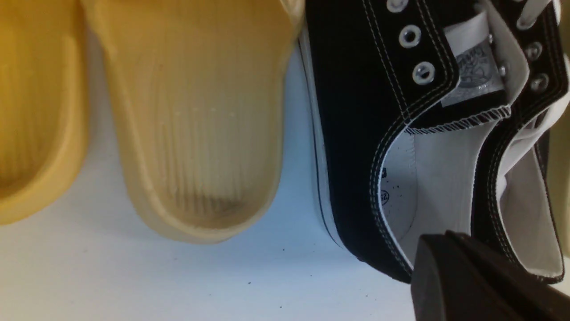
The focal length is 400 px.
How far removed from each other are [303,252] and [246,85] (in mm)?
111

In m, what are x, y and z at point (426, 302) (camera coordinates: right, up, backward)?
(0.036, -0.035, -0.103)

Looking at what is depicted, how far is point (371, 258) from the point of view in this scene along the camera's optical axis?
22.1 cm

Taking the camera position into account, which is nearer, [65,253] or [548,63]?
[548,63]

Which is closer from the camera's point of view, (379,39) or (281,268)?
(379,39)

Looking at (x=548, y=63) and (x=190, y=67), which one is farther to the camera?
(x=190, y=67)

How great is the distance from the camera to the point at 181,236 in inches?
8.22

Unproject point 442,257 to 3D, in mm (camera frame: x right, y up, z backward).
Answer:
(39, -23, -101)

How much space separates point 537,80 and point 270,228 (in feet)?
0.52

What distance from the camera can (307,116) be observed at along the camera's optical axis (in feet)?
0.83

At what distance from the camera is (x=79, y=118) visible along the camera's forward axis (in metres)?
0.19

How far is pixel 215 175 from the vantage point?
0.727 ft

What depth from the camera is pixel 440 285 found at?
9.2 centimetres

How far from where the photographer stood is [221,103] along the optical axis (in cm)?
22.2

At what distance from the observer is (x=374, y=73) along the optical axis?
0.19m

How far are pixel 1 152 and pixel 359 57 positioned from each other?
0.17m

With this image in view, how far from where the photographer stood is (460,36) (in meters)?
0.16

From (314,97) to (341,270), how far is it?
0.12m

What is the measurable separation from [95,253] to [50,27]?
117 millimetres

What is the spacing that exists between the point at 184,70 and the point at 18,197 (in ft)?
0.32

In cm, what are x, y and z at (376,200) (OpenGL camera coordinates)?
(4.5, -1.8, -20.4)

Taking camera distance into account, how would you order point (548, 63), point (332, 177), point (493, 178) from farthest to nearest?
1. point (332, 177)
2. point (493, 178)
3. point (548, 63)

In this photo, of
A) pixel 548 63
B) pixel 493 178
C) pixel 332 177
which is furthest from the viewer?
pixel 332 177
